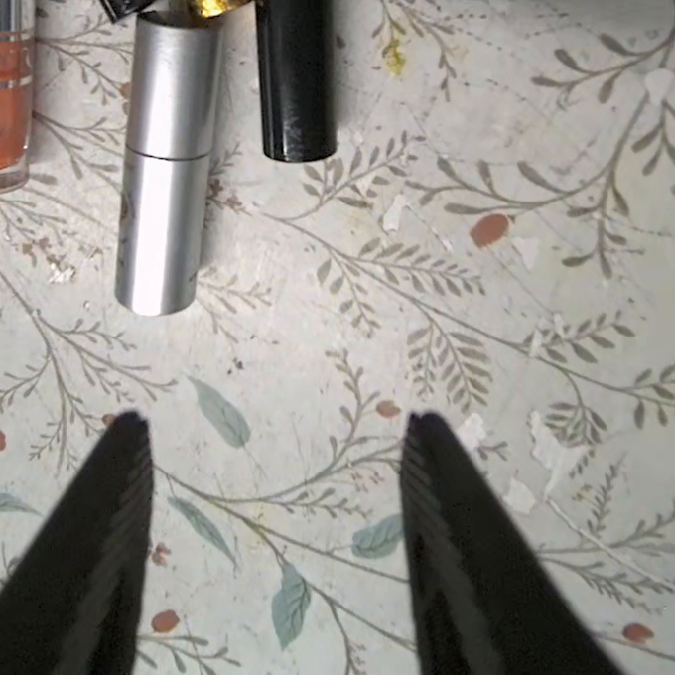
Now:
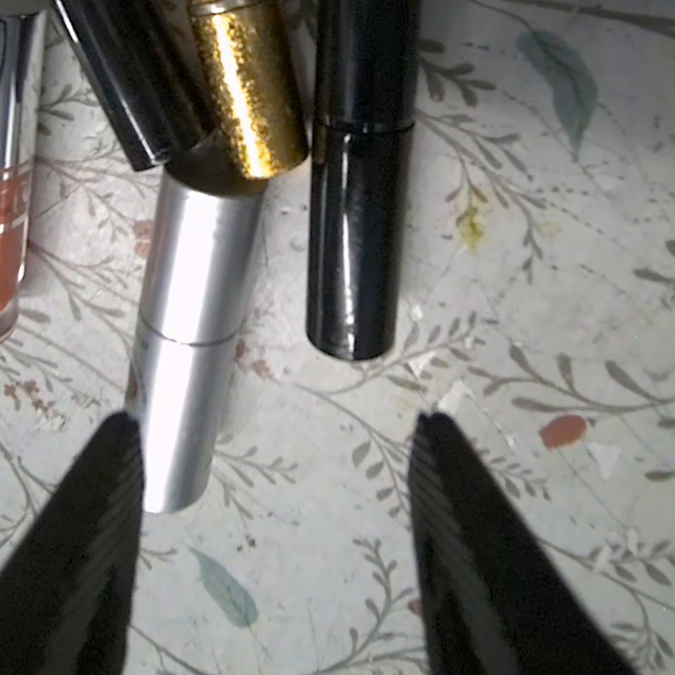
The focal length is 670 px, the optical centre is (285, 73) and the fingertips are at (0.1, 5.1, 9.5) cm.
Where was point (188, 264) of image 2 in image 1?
[160, 91]
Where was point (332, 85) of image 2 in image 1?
out of view
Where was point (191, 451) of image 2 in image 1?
[177, 258]
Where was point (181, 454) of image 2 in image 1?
[170, 260]
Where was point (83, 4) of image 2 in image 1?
out of view
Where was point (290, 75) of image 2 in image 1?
out of view
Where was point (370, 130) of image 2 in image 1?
out of view
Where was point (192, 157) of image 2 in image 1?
[158, 9]
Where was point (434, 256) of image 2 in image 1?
[368, 85]
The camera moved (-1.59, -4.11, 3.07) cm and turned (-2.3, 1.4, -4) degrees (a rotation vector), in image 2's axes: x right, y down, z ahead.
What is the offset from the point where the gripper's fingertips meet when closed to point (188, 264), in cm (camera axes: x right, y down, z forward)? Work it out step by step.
In image 1: (160, 91)
Lens distortion: small
Corrected for the turn = (160, 91) rotated by (2.3, -1.4, 4) degrees = (143, 55)
Disparity in y = 55 − 264 = -209 px
Pixels from centre = 55 − 73 = -18 px
Depth = (focal length × move down − pixels from centre × move ahead) / disparity = (670 × (-4.11) − (-18) × 3.07) / (-209) = (-2753.7 − (-55.26)) / (-209) = -2698.44 / (-209) = 12.9 cm
Right of the camera ≈ -1.9 cm
Down from the camera ≈ 3.4 cm
Offset = (right, down, depth) − fingertips = (-1.9, 3.4, 12.9) − (0.1, 5.1, 9.5) = (-2.0, -1.7, 3.4) cm
Is that point where the fingertips would close? no
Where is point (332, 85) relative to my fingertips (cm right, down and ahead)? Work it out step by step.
In image 1: out of view, so can't triangulate
Depth ≈ 12.9 cm
Right of the camera = (x − centre x) × depth / focal length = (332 − 285) × 12.9 / 670 = 0.9 cm
Down from the camera = (y − centre y) × depth / focal length = (85 − 73) × 12.9 / 670 = 0.2 cm
Offset = (right, down, depth) − fingertips = (0.9, 0.2, 12.9) − (0.1, 5.1, 9.5) = (0.8, -4.9, 3.4) cm
Is that point where the fingertips would close? no
